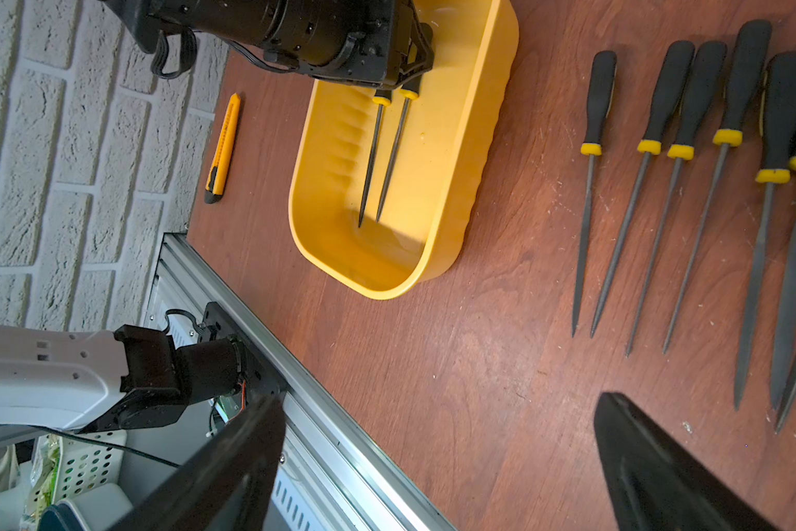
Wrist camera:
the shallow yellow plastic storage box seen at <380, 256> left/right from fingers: Left: 0.059 metres.
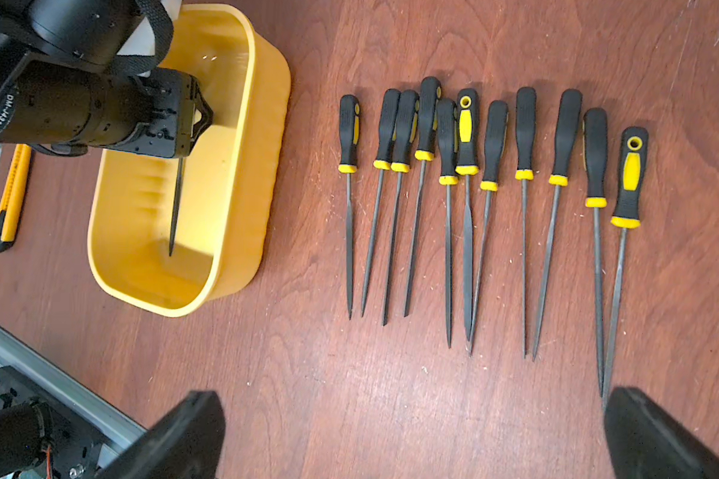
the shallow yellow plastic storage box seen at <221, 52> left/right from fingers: Left: 0.201 metres.
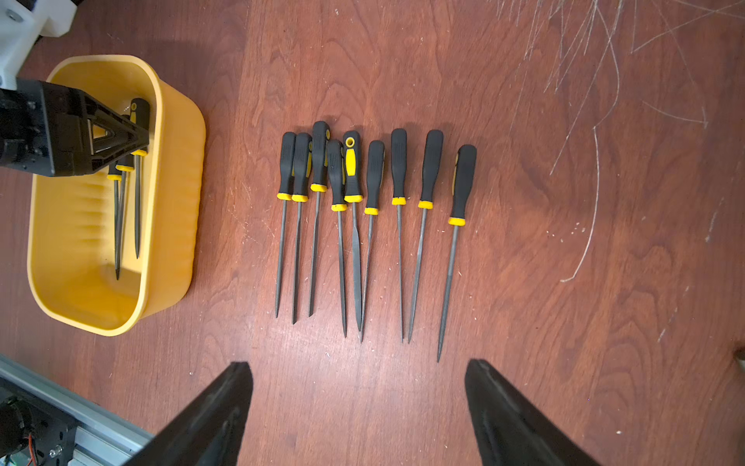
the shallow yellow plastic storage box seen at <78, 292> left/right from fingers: Left: 0.324 metres.
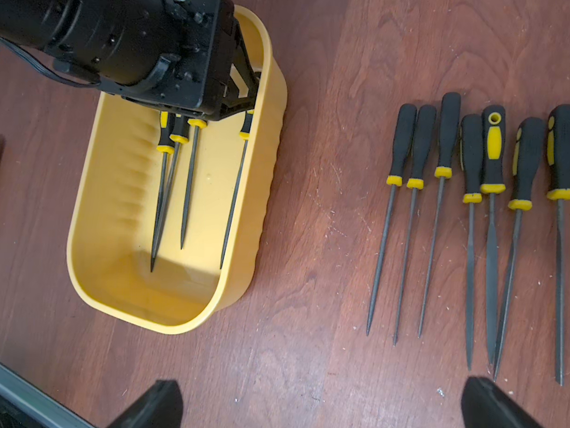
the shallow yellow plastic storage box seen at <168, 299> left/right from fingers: Left: 0.143 metres.
